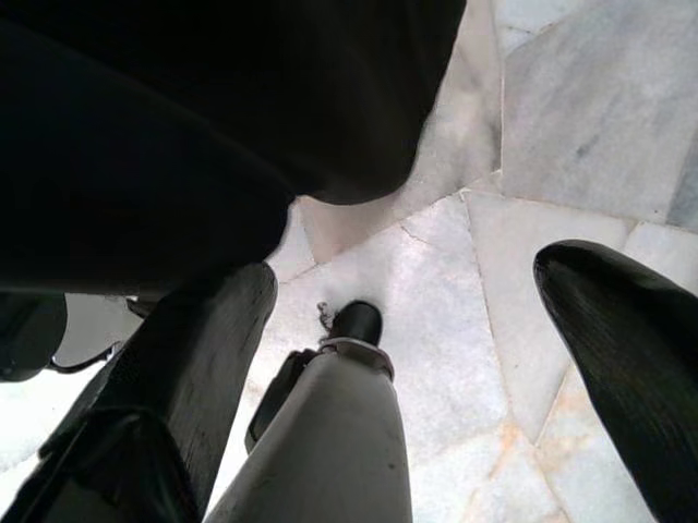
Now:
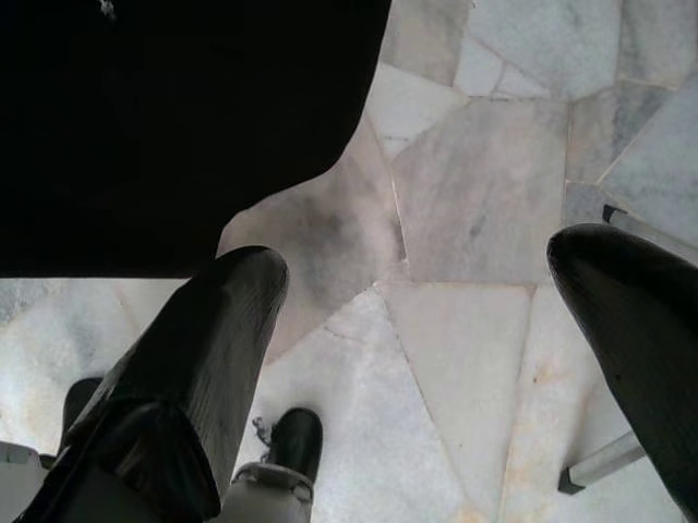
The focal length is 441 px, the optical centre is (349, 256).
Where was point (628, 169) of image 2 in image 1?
out of view
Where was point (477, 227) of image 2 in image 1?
[586, 146]
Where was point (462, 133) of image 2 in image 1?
[597, 32]
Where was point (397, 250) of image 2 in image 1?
[492, 158]
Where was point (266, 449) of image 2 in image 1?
[326, 333]
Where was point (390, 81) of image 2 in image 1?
out of view
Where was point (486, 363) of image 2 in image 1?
hidden
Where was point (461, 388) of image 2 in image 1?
[530, 312]
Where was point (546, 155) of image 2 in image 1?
[693, 72]
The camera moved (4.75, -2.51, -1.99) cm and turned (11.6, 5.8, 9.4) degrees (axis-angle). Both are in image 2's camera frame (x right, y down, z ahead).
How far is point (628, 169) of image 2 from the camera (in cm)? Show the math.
Match in image 1: out of view, so can't triangulate
Depth by eye: about 68.8 cm
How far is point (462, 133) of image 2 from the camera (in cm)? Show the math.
Match in image 1: (597, 32)
Lens distortion: small
Without the rotation = (597, 32) rotated by (-11.6, -5.8, -9.4) degrees = (497, 113)
Parallax in x = 497 - 462 = 35 px
Pixels from centre = 497 - 349 = 148 px
Depth = (focal length * move right - pixels from centre * move ahead) / parallax = (441 * 4.75 - 148 * (-1.99)) / 35 = (2094.75 - (-294.52)) / 35 = 2389.27 / 35 = 68.3 cm
